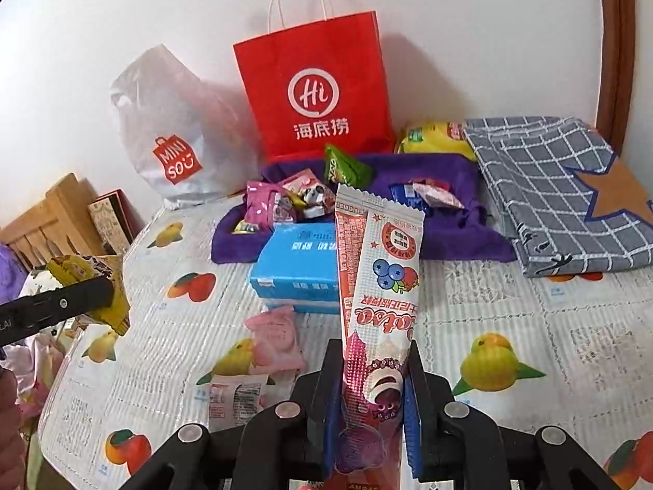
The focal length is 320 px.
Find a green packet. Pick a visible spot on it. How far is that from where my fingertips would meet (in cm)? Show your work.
Where the fingertips would meet: pixel (374, 355), depth ≈ 12.9 cm
Green packet: pixel (343, 168), depth ≈ 46.8 cm
Ahead = object depth - fingertip depth = 46.8 - 12.9 = 33.9 cm
Right of the fingertips ≈ -4.4 cm
Down from the fingertips ≈ -18.6 cm
Distance = sqrt(ahead^2 + right^2 + down^2) = sqrt(33.9^2 + (-4.4)^2 + (-18.6)^2) = 38.9 cm
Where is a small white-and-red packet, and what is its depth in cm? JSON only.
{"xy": [378, 232], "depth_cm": 11.0}
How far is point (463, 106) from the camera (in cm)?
55.1
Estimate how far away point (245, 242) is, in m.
0.390
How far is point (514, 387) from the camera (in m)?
0.241
